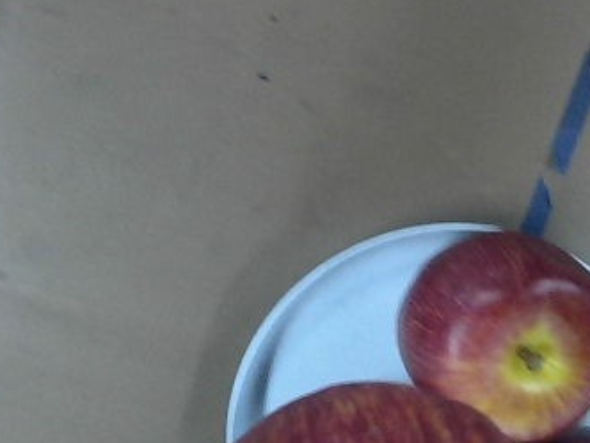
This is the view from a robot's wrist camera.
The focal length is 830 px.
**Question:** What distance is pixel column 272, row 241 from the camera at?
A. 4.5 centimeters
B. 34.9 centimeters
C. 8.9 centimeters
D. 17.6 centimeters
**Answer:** B

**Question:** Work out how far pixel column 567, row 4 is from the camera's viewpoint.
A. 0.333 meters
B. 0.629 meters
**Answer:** A

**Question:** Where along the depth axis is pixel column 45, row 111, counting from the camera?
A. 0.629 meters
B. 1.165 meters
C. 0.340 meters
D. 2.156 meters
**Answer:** C

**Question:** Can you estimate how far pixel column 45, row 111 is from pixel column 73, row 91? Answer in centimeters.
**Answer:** 1.4 centimeters

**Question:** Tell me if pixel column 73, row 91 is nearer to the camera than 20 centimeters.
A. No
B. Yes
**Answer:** A

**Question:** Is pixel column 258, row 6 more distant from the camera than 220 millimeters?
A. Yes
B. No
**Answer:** A

